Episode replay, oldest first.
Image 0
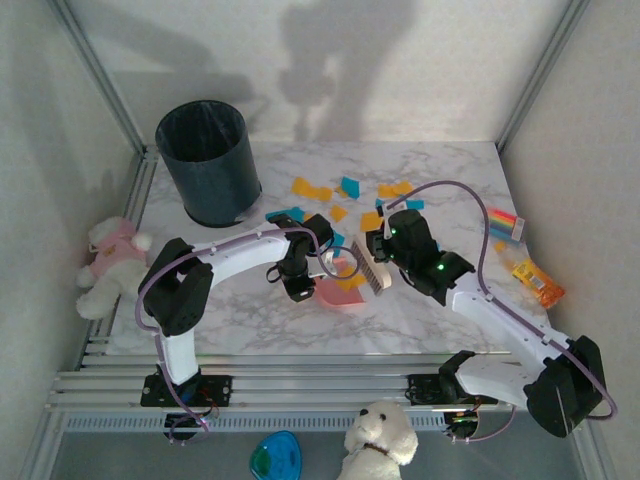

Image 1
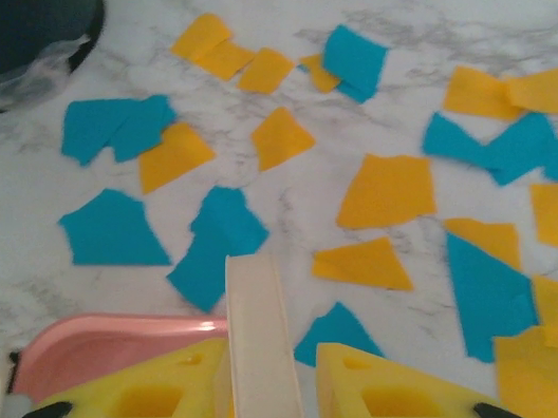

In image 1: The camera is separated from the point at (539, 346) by 254 millimetres.
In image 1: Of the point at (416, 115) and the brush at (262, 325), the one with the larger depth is the point at (416, 115).
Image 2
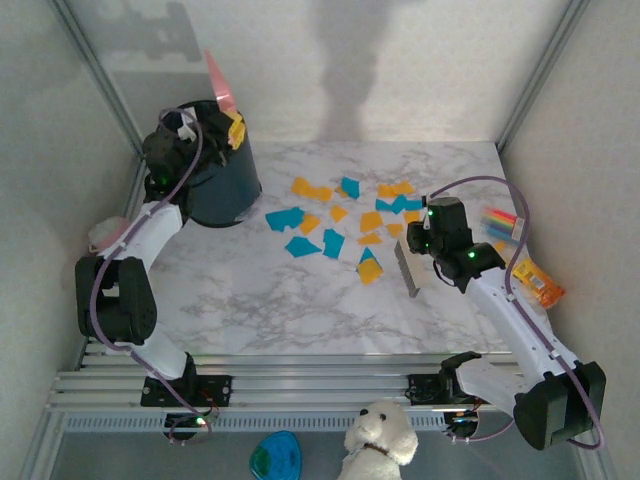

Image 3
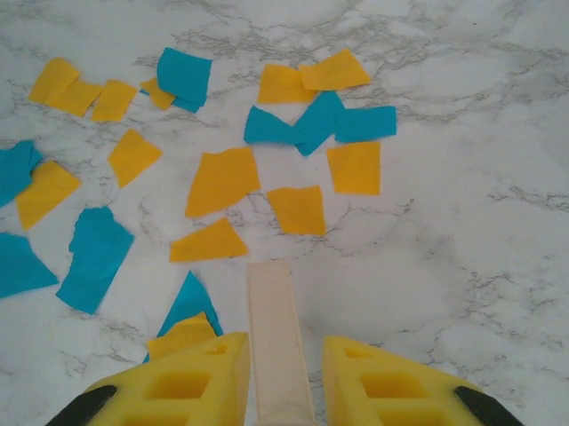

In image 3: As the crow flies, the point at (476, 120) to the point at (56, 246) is 406 millimetres.
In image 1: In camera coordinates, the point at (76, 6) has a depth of 399 millimetres.
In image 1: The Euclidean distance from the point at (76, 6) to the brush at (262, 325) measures 429 millimetres.
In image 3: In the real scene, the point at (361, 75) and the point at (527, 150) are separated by 168 millimetres, point to point.
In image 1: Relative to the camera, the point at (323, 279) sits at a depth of 289 millimetres.
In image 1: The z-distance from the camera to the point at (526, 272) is 277 millimetres.
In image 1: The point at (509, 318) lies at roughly 264 millimetres from the camera.
